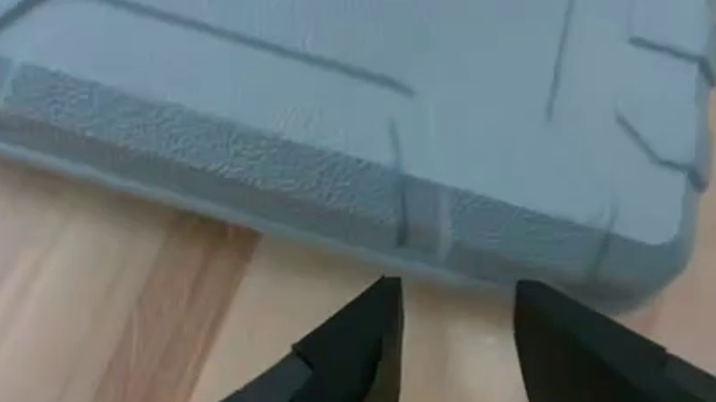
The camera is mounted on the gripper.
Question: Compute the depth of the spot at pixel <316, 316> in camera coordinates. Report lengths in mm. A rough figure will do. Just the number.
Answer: 147

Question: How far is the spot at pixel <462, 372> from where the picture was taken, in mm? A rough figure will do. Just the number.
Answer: 143

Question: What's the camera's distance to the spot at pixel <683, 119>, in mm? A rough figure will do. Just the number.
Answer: 113

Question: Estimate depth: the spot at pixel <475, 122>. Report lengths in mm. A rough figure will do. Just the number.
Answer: 110

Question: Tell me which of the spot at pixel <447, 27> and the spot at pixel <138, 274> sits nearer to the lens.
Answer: spot at pixel <447, 27>

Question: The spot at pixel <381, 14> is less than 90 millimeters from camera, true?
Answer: no

